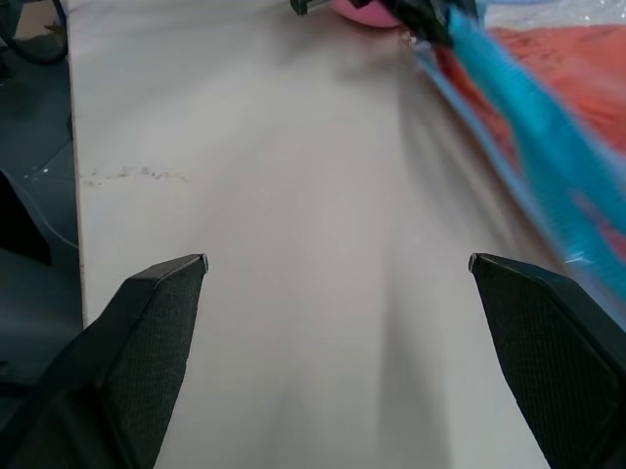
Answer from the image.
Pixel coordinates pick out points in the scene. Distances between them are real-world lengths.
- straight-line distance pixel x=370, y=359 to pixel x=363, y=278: 4 centimeters.
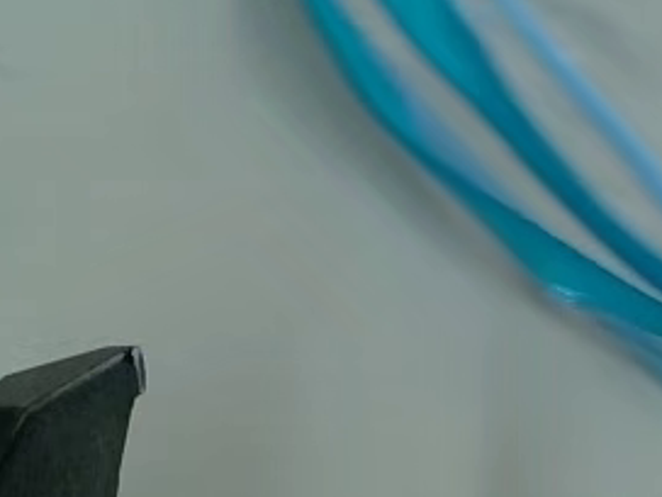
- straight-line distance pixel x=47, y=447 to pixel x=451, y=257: 15 centimeters.
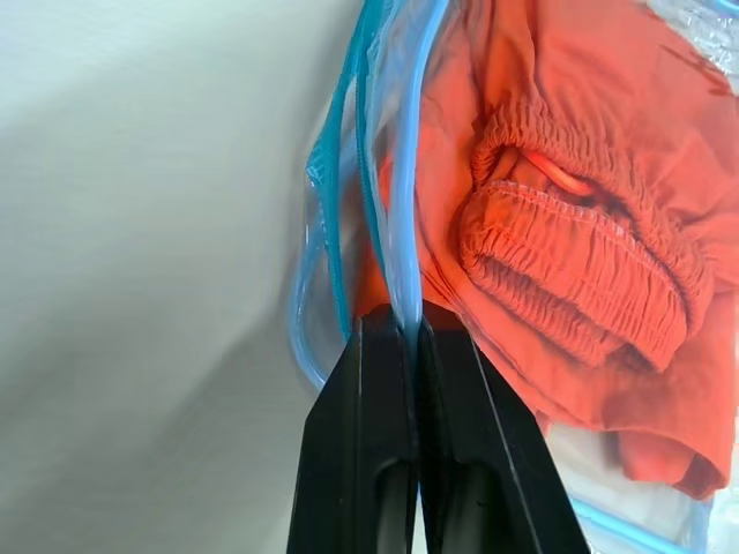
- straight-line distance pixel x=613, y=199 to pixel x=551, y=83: 4 centimeters.
